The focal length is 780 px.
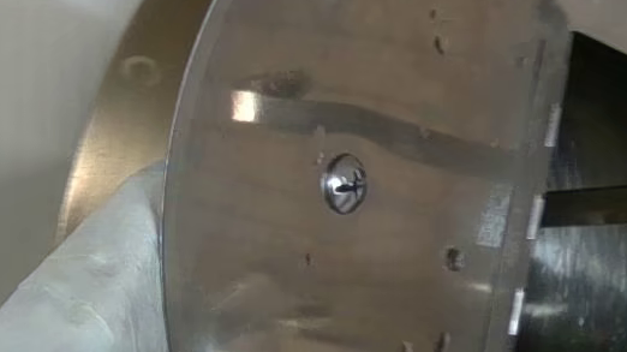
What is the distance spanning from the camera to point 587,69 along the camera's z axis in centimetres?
21.0

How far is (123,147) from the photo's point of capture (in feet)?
0.545

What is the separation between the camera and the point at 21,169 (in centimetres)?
16.2

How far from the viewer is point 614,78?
213mm

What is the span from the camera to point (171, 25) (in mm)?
172

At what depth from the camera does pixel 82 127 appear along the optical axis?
0.167 m

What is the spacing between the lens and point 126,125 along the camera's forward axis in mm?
167

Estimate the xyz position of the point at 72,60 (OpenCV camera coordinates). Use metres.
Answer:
(-0.047, -0.023, 0.168)

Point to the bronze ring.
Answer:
[117,108]

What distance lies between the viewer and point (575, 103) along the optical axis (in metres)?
0.207
